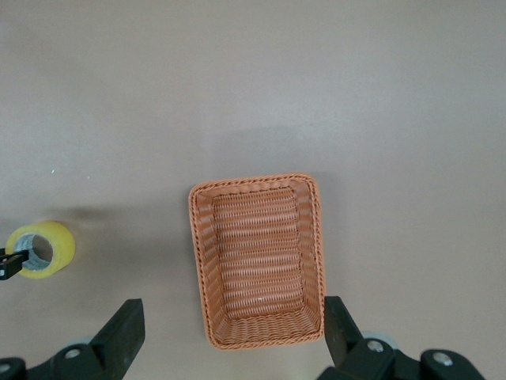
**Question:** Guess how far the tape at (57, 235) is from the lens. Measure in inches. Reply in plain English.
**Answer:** The tape at (57, 235) appears at a camera distance of 24 inches.

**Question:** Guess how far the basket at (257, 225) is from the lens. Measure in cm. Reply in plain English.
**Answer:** The basket at (257, 225) has a depth from the camera of 63 centimetres.

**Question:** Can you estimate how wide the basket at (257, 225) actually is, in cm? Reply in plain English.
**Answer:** The basket at (257, 225) is approximately 24 centimetres in width.

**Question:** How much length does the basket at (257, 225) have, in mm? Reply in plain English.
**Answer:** A ruler laid along the basket at (257, 225) would read about 335 millimetres.

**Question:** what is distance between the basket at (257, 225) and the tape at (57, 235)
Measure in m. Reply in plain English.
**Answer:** The distance from the basket at (257, 225) to the tape at (57, 235) is 0.40 metres.

